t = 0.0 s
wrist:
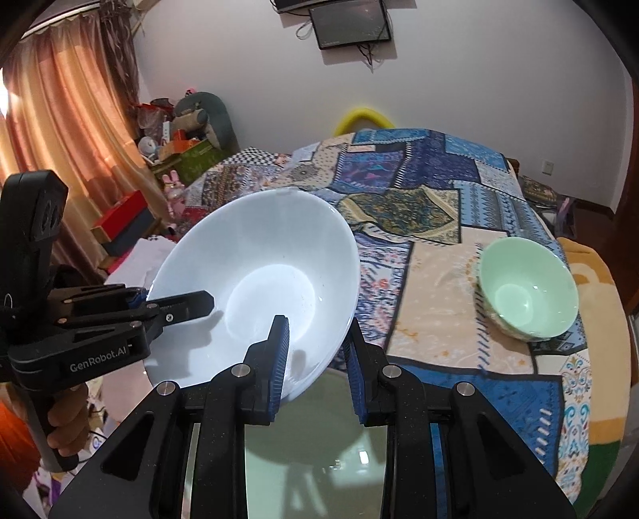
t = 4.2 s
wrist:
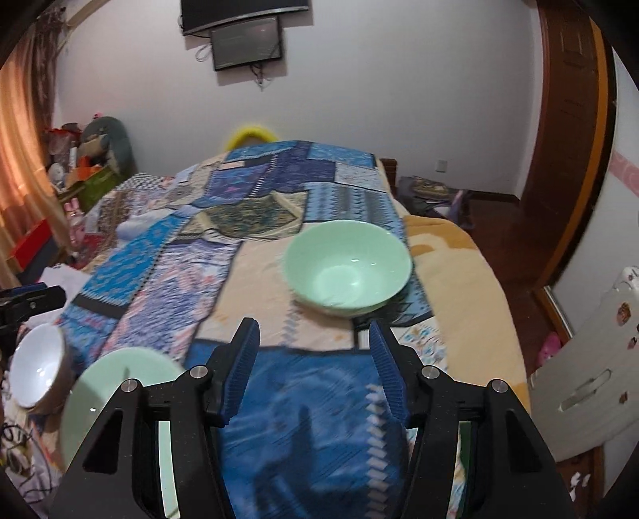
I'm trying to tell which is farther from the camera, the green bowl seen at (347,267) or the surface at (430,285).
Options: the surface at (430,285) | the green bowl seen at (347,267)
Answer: the green bowl seen at (347,267)
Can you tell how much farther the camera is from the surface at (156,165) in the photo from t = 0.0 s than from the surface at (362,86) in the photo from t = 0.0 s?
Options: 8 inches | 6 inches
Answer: 8 inches
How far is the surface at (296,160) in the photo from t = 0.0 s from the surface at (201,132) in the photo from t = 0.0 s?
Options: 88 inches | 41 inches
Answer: 41 inches
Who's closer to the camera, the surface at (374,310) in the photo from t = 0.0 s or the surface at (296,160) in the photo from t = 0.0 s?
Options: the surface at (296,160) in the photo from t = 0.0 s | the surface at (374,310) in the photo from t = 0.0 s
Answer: the surface at (374,310) in the photo from t = 0.0 s
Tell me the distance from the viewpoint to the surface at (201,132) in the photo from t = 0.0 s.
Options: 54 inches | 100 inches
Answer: 54 inches
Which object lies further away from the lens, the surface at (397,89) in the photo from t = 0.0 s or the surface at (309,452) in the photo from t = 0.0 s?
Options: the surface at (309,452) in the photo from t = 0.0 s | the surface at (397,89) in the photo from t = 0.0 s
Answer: the surface at (397,89) in the photo from t = 0.0 s
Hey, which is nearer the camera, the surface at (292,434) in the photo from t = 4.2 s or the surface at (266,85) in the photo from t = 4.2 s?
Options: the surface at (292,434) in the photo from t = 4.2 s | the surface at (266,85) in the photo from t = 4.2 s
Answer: the surface at (292,434) in the photo from t = 4.2 s
